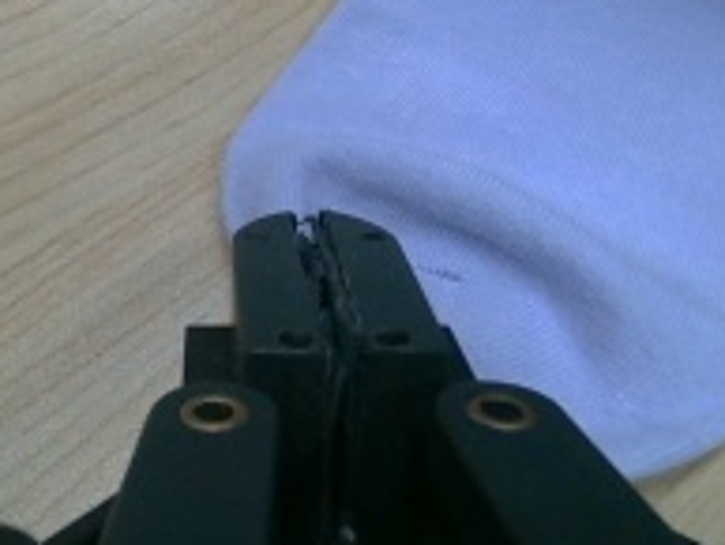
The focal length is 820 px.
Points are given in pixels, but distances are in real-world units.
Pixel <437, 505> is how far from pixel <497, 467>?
~0.4 inches
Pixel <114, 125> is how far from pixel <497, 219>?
~2.5 inches
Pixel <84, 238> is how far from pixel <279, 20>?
~2.1 inches
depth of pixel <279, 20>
~5.6 inches
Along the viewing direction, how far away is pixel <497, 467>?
~2.6 inches
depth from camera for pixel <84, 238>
~4.6 inches
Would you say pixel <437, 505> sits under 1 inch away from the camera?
nope
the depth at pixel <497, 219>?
~4.2 inches
